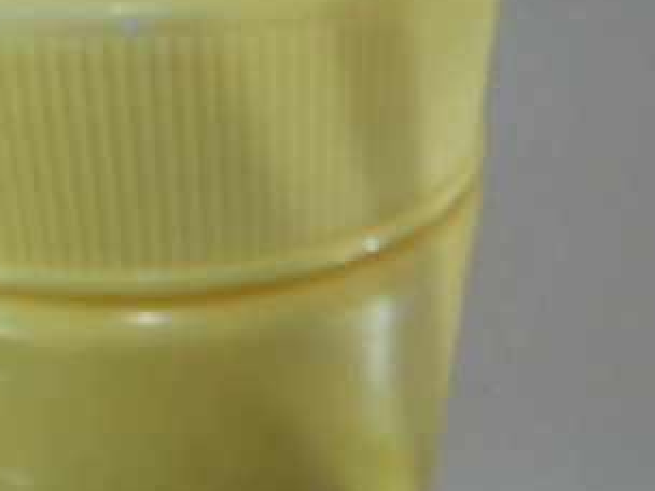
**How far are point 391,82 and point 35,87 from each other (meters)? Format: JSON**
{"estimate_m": 0.045}

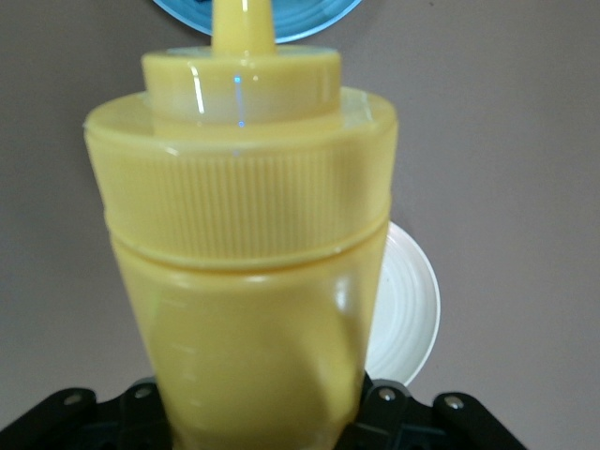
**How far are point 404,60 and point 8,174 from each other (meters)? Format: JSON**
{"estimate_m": 0.310}

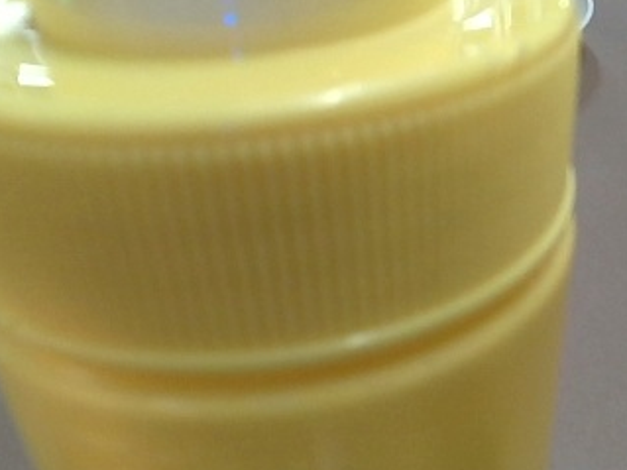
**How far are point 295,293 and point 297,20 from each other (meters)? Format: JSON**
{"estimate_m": 0.031}

